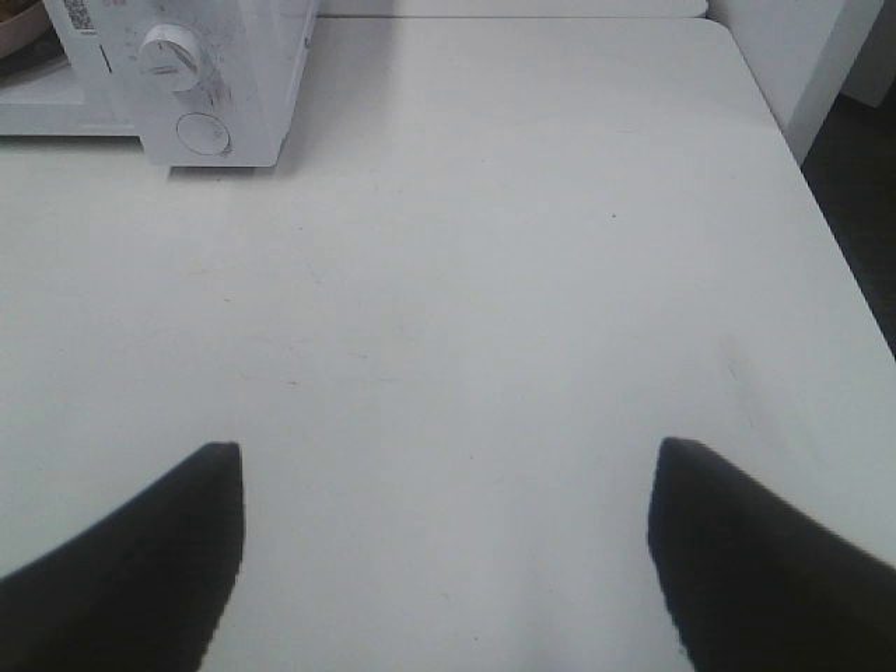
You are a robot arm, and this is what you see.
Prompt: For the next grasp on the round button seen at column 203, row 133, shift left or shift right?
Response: left

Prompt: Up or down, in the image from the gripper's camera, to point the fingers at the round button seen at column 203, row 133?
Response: up

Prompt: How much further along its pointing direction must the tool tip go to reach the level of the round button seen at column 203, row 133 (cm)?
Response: 40.6

